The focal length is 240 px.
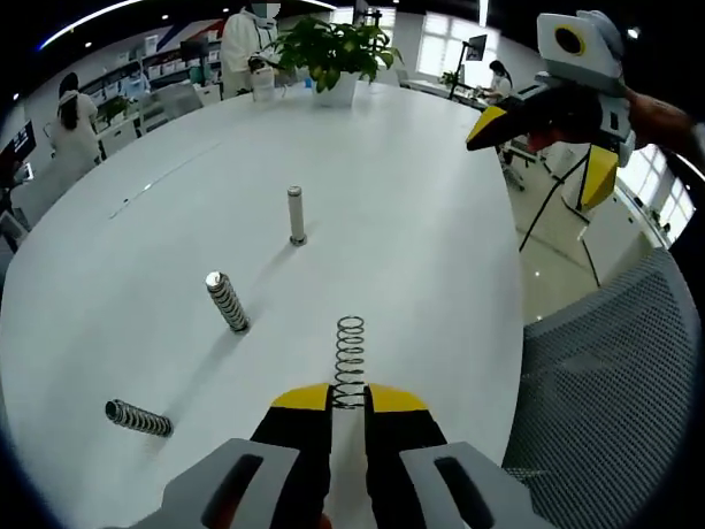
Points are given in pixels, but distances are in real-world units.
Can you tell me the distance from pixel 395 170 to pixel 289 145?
0.20m

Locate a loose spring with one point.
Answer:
[350,353]

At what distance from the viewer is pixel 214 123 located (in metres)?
0.55

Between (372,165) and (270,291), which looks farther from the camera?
(372,165)

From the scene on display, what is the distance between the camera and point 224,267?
0.668 feet

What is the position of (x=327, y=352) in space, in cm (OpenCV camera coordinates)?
(-1.8, 6.1, 16.2)

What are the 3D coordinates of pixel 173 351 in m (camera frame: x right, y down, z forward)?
(-0.140, 0.066, 0.143)

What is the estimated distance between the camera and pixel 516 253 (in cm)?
25.7

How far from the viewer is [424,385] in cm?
15.0

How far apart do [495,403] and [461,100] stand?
323.8 centimetres

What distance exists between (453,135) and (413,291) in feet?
1.98

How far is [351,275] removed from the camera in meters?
0.21

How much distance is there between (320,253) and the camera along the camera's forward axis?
8.82 inches

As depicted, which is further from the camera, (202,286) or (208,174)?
(208,174)

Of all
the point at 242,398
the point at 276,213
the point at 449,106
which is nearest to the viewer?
the point at 242,398

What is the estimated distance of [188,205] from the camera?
0.874 feet

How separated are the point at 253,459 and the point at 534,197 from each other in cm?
327.2

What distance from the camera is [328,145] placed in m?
0.41
